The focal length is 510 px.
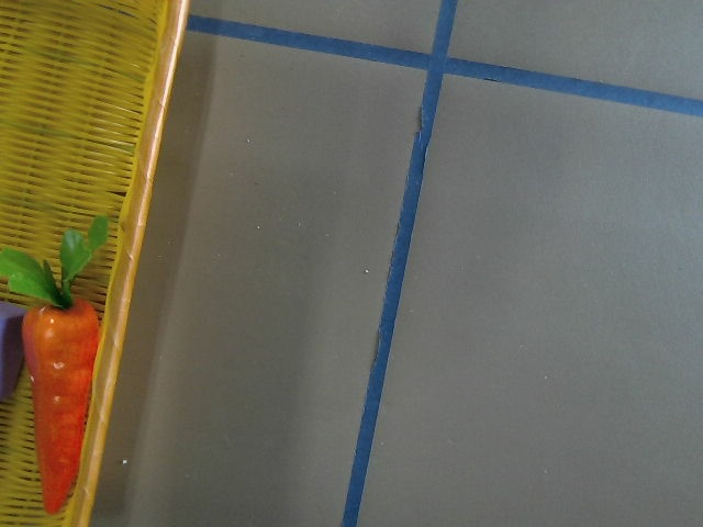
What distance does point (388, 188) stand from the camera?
33.5 cm

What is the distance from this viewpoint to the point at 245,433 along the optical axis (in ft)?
1.15

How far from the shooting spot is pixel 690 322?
33.5 centimetres

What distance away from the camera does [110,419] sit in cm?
34.9

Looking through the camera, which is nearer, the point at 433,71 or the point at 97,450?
the point at 97,450

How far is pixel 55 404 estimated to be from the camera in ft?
1.02

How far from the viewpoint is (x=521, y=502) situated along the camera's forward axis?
346mm

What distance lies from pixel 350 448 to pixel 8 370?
0.23 m

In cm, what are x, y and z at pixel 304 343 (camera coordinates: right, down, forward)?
(-3.2, 5.5, 34.4)

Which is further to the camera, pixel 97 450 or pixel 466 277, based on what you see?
pixel 466 277

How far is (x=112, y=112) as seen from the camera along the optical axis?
33.0 centimetres

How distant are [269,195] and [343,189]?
49mm

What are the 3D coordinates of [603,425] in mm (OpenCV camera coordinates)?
(170, 111, 341)

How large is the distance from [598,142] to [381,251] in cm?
15.8

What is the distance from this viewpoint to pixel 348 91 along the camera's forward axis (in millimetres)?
331

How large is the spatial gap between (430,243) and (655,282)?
0.495 feet

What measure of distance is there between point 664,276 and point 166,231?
0.33 meters

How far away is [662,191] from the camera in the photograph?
33.0 centimetres

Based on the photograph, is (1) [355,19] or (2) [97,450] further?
(1) [355,19]

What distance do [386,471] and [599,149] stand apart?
0.846 ft

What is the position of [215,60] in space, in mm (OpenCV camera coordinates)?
(-89, -131, 331)
